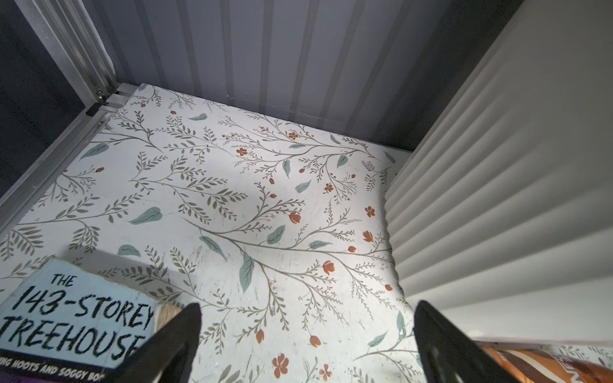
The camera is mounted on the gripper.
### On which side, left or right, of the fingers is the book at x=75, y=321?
left

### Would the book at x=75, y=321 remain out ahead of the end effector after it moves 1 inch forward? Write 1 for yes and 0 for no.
1

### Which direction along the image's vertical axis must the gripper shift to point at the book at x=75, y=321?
down

